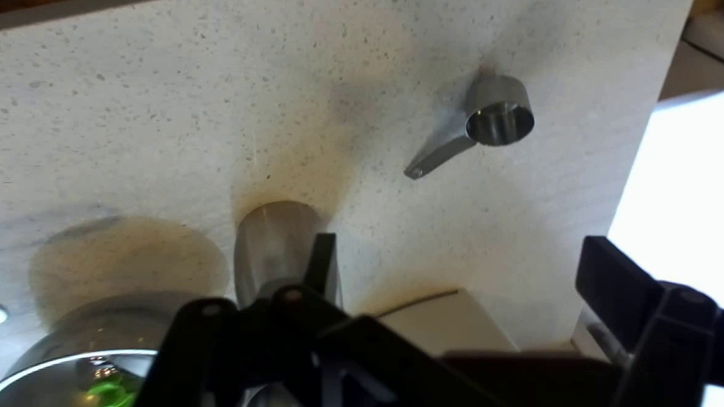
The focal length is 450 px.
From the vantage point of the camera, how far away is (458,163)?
41.2cm

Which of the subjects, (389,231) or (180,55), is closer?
(180,55)

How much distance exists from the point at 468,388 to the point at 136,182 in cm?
32.4

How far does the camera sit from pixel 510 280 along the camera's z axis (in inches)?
22.32

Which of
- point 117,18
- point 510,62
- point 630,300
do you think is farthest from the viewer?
point 510,62

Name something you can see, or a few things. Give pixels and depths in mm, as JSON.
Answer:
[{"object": "metal measuring spoon", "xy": [493, 107], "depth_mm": 352}, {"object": "counter", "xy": [160, 132], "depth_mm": 316}, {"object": "tall metal cup", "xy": [274, 243], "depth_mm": 353}, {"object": "metal bowl", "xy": [111, 320], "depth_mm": 382}]

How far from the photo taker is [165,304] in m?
0.419

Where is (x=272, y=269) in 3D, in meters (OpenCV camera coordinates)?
(-0.066, 0.049, 0.338)

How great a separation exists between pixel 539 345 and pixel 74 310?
636mm

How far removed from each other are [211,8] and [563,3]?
9.94 inches

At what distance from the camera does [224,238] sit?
0.395 m

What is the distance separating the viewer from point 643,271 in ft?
0.420

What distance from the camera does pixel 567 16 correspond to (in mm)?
343

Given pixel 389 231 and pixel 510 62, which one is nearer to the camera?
pixel 510 62

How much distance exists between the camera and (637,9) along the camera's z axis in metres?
0.356

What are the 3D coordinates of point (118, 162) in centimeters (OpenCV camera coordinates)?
(-17.2, -2.9, 32.2)

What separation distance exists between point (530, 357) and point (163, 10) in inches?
10.91

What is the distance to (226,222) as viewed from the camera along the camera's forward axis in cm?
38.3
